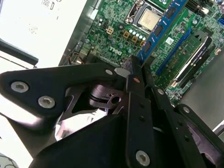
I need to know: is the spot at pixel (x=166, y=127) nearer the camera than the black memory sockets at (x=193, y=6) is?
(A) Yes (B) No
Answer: A
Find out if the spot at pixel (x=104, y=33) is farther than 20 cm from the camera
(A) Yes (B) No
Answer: A
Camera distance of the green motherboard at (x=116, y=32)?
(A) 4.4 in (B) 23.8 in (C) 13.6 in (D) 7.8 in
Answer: C
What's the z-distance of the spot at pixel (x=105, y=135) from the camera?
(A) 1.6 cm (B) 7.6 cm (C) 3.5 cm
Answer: B
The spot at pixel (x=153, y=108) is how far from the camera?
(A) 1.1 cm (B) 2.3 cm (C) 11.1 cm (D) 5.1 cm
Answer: C
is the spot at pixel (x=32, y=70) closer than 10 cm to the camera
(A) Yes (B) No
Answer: A
